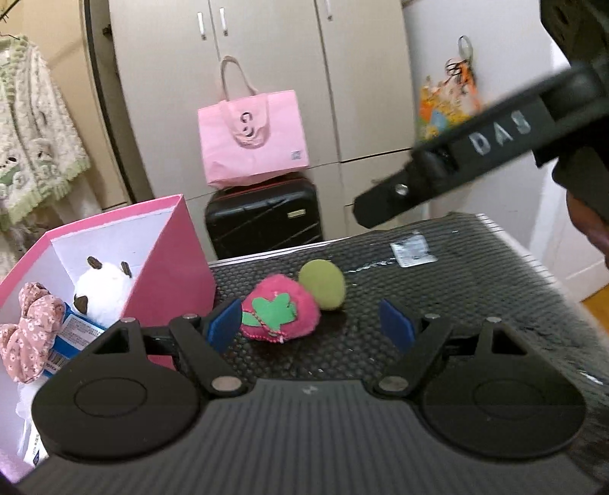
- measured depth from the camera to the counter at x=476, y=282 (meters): 0.244
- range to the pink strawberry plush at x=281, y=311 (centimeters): 21.2
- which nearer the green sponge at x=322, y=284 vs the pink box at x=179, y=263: pink box
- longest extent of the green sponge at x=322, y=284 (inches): 1.9
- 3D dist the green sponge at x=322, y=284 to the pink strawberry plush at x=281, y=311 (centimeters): 4.6
